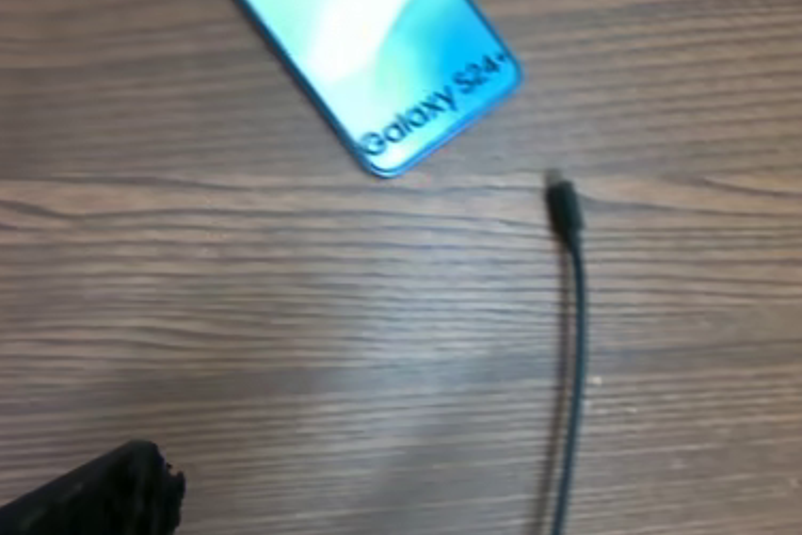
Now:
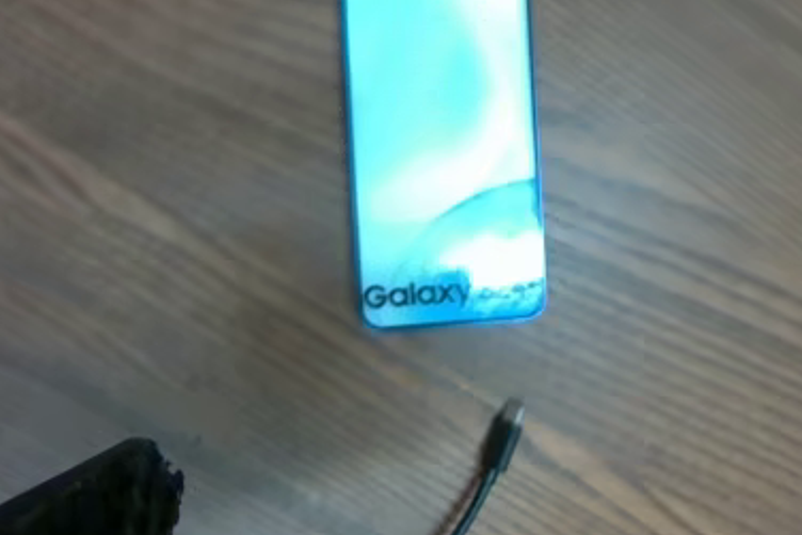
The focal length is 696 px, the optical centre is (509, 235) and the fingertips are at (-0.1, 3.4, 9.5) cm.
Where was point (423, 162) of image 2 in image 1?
[335, 8]
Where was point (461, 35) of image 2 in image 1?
out of view
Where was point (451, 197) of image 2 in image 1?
[381, 25]
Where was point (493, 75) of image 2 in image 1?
out of view
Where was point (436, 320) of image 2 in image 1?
[438, 136]
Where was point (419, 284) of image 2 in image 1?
[403, 112]
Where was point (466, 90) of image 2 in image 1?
out of view
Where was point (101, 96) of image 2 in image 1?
[6, 116]
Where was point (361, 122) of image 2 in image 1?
[263, 7]
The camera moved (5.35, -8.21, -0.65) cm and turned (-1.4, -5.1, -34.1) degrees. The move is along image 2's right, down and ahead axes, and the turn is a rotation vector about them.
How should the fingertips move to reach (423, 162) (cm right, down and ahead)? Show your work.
Match in image 1: (335, 8)
Lens distortion: small
With the camera's turn undone = (335, 8) rotated by (1.4, 5.1, 34.1) degrees = (556, -49)
Disparity in y = -49 - 162 = -211 px
Pixels from centre = -49 - 235 = -284 px
Depth = (focal length * move down - pixels from centre * move ahead) / disparity = (696 * (-8.21) - (-284) * (-0.65)) / (-211) = (-5714.16 - 184.6) / (-211) = -5898.76 / (-211) = 28.0 cm
Right of the camera = (x - centre x) * depth / focal length = (423 - 509) * 28.0 / 696 = -3.5 cm
Down from the camera = (y - centre y) * depth / focal length = (162 - 235) * 28.0 / 696 = -2.9 cm
Offset = (right, down, depth) - fingertips = (-3.5, -2.9, 28.0) - (-0.1, 3.4, 9.5) = (-3.4, -6.3, 18.5) cm
If I closed now, would that point be between the fingertips? no
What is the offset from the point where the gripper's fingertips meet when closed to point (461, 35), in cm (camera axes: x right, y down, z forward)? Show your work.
Match in image 1: out of view, so can't triangulate
Estimated depth ~ 27.9 cm
Right of the camera = (x - centre x) * depth / focal length = (461 - 509) * 27.9 / 696 = -1.9 cm
Down from the camera = (y - centre y) * depth / focal length = (35 - 235) * 27.9 / 696 = -8.0 cm
Offset = (right, down, depth) - fingertips = (-1.9, -8.0, 27.9) - (-0.1, 3.4, 9.5) = (-1.8, -11.4, 18.4) cm
If I closed now, would that point be between the fingertips? no
